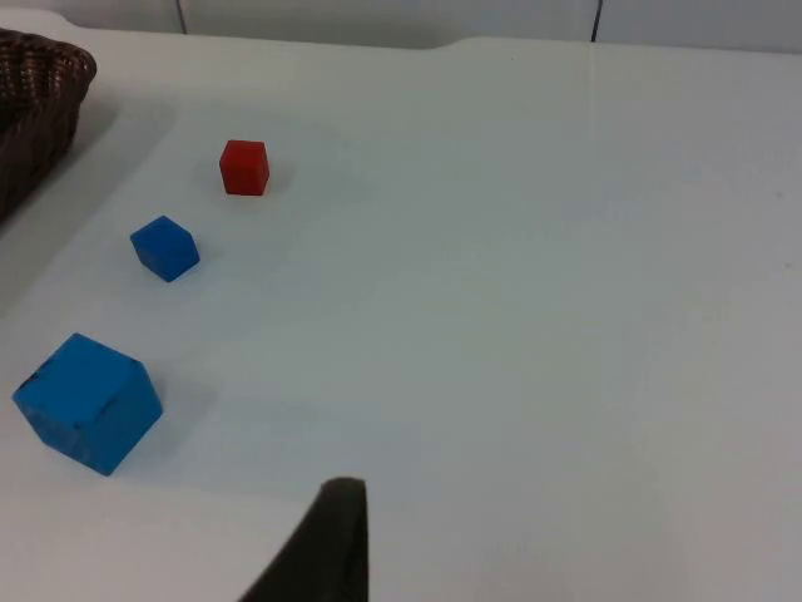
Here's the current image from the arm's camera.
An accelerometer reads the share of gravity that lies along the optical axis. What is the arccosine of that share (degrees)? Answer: Approximately 42°.
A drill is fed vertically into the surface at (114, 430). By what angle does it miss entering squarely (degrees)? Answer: Approximately 89°.
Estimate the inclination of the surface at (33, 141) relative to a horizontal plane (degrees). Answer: Approximately 70°.
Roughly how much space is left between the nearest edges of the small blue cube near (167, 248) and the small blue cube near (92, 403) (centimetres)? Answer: Approximately 9.4 centimetres.
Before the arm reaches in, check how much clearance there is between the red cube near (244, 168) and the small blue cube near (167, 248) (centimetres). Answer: Approximately 6.7 centimetres.
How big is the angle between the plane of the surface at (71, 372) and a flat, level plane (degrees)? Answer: Approximately 1°.
